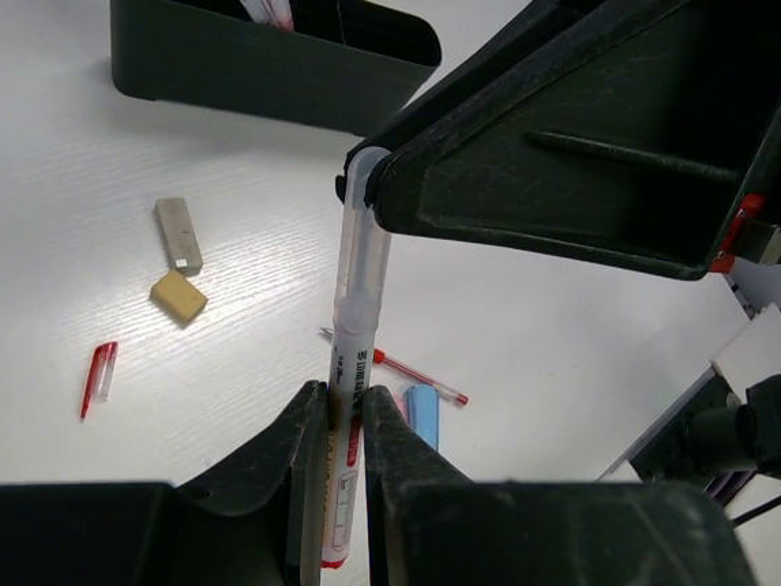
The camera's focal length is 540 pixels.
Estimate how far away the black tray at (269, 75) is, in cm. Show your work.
True size ≈ 24.0 cm
Edge pixels: (112, 68), (436, 68)
Size in pixels = 436 − 112 = 324 px
Distance from the camera = focal length × true size / size in pixels = 540 × 24.0 / 324 = 40.0 cm
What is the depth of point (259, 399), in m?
0.375
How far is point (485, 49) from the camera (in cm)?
12.5
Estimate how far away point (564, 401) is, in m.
0.503
